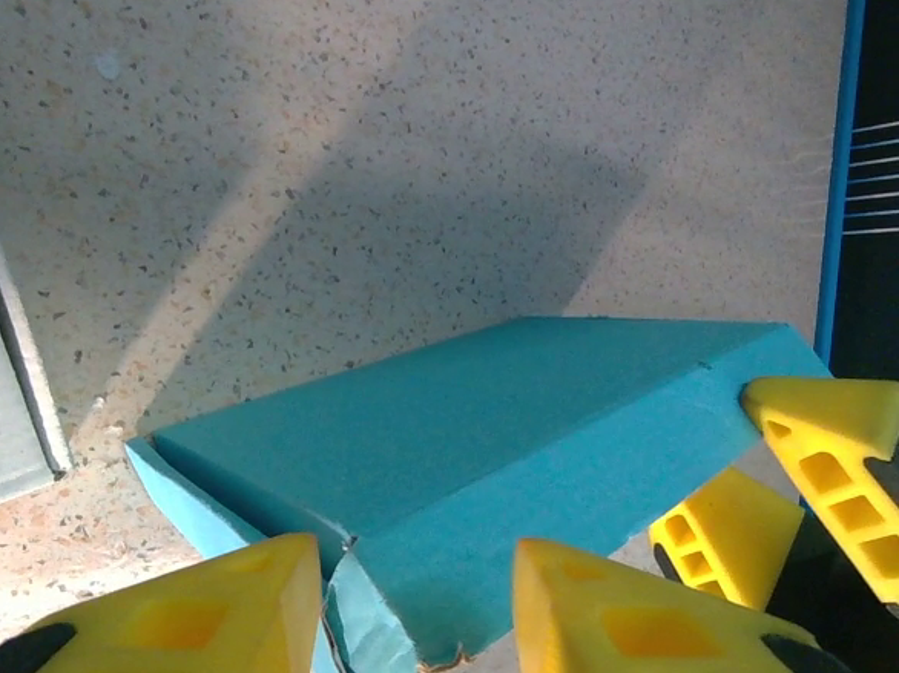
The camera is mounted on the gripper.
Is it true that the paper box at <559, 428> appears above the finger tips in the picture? yes
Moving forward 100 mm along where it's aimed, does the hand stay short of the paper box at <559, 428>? no
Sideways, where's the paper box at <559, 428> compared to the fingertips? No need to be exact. right by 3 cm
